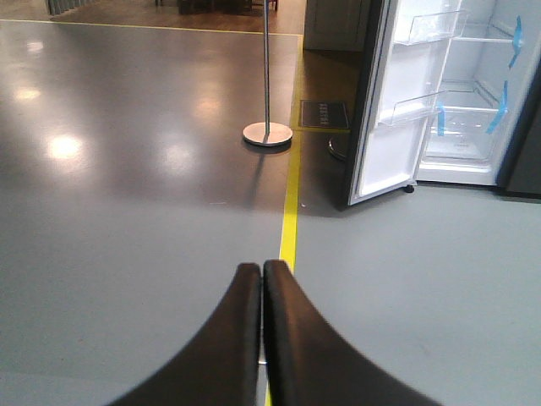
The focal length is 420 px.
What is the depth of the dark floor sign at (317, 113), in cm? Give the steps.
Actual size ≈ 27.9 cm
Edge pixels: (300, 113), (346, 115)
Size in pixels = √((346 − 300)² + (115 − 113)²) = 46 px
Depth = focal length × actual size ÷ size in pixels = 420 × 27.9 ÷ 46 = 254.7 cm
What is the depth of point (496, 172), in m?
1.819
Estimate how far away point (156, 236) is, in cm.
154.8
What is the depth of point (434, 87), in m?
1.545
